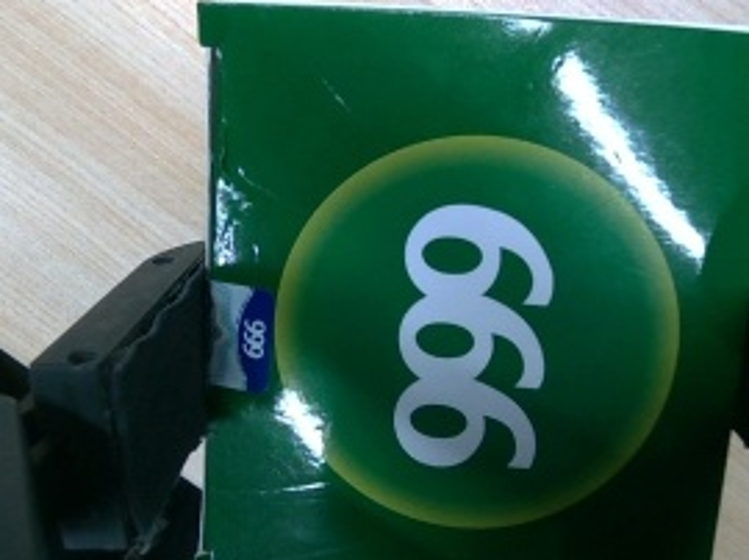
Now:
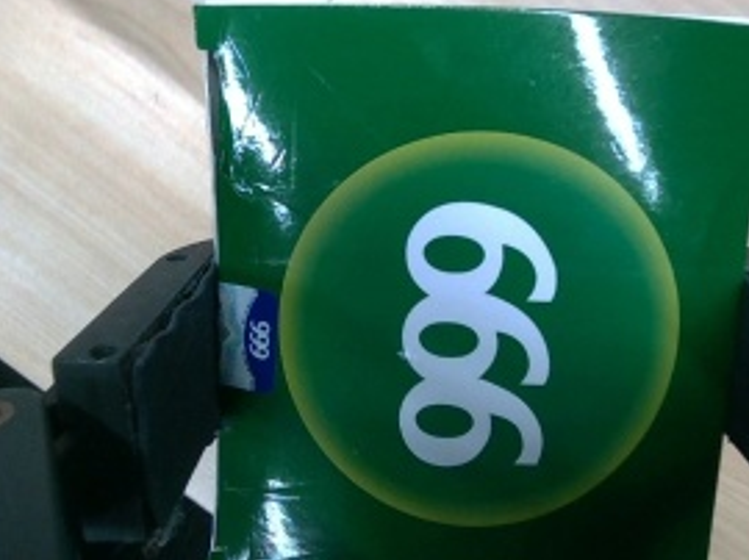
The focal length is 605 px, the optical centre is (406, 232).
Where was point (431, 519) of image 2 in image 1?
moved
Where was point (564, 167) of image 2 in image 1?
moved
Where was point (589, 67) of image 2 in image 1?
moved
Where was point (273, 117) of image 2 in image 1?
moved
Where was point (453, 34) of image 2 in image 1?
moved
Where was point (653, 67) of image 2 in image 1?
moved
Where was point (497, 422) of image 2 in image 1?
moved
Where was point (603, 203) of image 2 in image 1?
moved
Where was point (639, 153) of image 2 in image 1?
moved
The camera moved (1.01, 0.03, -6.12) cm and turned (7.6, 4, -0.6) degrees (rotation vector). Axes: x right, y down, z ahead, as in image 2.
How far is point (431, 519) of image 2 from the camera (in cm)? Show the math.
In image 1: it moved, so can't triangulate
Depth ≈ 8.6 cm
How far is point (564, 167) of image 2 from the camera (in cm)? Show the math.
In image 1: it moved, so can't triangulate
Depth ≈ 7.7 cm
